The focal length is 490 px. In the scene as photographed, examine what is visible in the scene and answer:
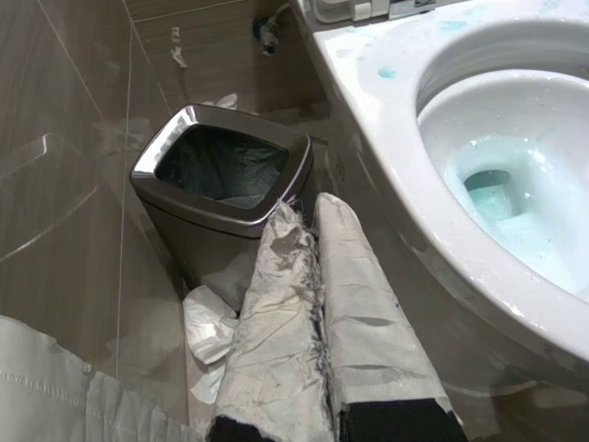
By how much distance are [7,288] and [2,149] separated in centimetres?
11.0

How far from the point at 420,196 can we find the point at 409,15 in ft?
0.847

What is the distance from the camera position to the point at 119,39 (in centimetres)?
82.4

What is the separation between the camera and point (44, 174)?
42.3 cm

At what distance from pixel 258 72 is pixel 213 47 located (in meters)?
0.109

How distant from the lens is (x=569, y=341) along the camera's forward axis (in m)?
0.356

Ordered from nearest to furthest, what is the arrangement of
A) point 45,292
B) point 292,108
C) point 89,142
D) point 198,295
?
point 45,292, point 89,142, point 198,295, point 292,108

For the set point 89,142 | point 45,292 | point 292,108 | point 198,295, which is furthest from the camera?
point 292,108

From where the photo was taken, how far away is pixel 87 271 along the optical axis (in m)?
0.459

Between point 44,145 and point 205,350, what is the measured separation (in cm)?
40.2

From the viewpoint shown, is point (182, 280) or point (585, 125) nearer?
point (585, 125)

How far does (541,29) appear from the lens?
55.8 cm

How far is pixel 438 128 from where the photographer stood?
0.576 m

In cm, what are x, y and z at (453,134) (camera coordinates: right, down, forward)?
(18.3, -10.0, 59.1)

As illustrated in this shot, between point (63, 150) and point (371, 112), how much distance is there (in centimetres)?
30.9

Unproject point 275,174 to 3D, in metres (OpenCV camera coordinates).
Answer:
(-0.027, -0.066, 0.724)

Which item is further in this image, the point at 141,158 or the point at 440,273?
the point at 141,158

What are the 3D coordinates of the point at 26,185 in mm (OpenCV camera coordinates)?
(-213, -28, 384)

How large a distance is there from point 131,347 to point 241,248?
0.594ft

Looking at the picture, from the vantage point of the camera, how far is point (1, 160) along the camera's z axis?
0.357 meters

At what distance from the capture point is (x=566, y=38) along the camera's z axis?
0.560m

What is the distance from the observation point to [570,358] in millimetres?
358

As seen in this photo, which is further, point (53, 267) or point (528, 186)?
point (528, 186)
